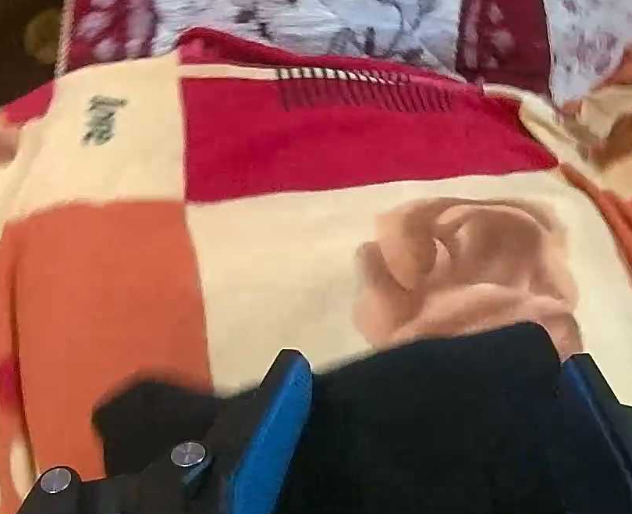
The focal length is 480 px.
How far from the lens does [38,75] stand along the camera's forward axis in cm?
56.4

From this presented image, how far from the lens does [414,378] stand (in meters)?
0.156

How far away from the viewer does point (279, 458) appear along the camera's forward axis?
0.317 ft

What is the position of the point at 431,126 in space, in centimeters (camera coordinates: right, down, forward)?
(9.2, -10.7, 37.4)

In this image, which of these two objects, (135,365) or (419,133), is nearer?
(135,365)

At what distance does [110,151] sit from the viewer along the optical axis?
26.8 centimetres

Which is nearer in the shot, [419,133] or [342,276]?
[342,276]

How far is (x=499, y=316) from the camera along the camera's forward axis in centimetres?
27.1

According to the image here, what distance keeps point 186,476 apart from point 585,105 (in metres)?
0.547

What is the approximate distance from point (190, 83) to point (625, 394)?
372mm

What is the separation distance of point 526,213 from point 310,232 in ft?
0.511

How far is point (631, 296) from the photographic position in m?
0.314

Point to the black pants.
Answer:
(439, 463)

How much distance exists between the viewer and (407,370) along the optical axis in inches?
6.18

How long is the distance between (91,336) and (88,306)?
15mm

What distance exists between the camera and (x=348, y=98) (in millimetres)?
361

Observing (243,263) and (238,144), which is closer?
(243,263)

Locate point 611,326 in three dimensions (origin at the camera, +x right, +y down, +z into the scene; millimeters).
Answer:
(206, 51, 290)
